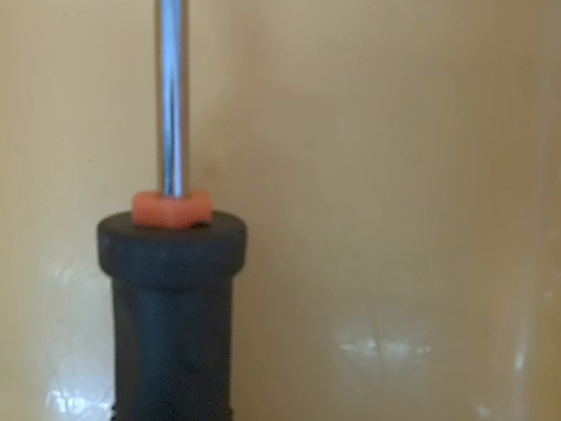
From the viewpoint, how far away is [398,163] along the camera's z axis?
0.329 feet

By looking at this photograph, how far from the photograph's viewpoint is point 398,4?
9.5cm

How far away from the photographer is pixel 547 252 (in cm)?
10.4

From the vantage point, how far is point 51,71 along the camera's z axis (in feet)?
0.29

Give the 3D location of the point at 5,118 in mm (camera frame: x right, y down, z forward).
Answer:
(-59, -19, 88)

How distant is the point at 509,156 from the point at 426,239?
0.069ft

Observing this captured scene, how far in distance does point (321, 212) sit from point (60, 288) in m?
0.06

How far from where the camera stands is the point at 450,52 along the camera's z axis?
9.7cm

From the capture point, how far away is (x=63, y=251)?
9.6 centimetres

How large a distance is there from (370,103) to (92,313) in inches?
2.92

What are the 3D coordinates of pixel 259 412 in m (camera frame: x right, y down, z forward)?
(-0.006, 0.045, 0.109)

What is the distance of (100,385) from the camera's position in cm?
10.4

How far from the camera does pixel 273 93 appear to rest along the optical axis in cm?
9.5

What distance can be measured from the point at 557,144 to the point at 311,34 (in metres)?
0.05

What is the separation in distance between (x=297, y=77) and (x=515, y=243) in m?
0.05

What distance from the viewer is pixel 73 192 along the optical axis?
0.306ft

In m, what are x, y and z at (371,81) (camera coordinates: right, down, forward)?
(0.016, -0.023, 0.097)
